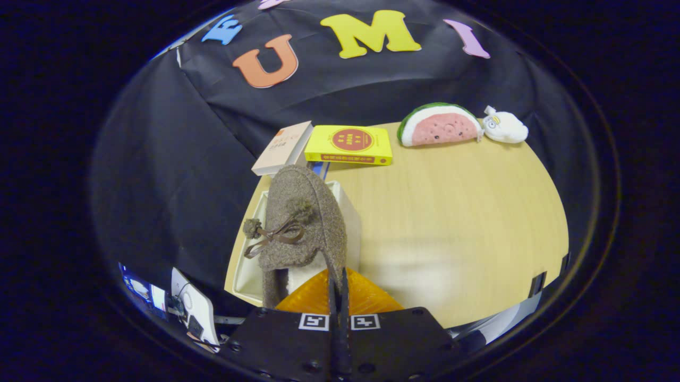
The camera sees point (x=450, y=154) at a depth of 47cm.
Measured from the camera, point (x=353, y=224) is 32cm away.
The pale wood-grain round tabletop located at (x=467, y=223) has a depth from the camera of 32cm.
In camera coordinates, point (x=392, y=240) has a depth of 36cm.
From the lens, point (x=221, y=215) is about 80cm away.
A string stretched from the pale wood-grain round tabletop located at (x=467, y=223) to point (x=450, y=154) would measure 28cm.
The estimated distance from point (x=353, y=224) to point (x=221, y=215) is 89cm.
